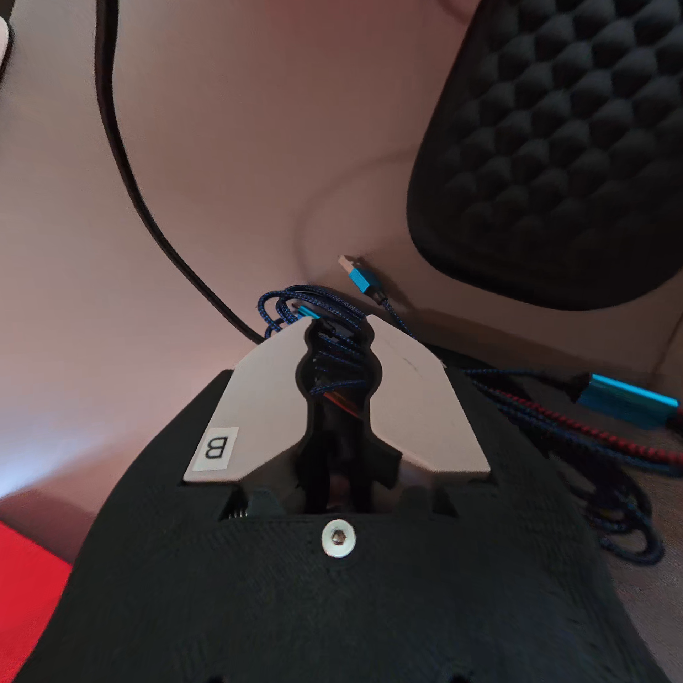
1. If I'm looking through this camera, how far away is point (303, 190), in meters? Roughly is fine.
roughly 0.18 meters
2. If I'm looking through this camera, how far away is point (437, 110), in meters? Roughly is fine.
roughly 0.15 meters
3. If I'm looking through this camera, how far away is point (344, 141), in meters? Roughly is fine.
roughly 0.17 meters
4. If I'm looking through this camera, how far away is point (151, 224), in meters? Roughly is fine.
roughly 0.20 meters
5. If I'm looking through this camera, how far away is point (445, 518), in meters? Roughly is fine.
roughly 0.05 meters
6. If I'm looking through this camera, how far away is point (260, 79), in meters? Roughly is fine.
roughly 0.19 meters
